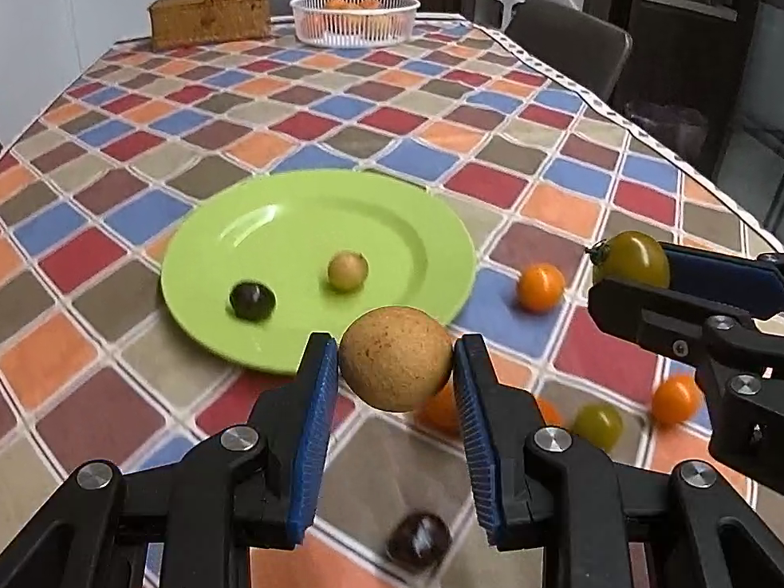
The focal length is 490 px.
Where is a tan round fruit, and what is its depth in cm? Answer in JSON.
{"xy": [397, 357], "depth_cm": 11.2}
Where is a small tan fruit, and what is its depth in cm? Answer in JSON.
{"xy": [347, 272], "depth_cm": 31.4}
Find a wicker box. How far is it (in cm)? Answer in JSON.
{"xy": [210, 17], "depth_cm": 88.7}
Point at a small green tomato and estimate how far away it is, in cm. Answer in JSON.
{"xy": [598, 421], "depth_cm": 22.3}
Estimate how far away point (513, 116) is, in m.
0.61
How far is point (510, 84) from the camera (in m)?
0.73
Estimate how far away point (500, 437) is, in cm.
7.8
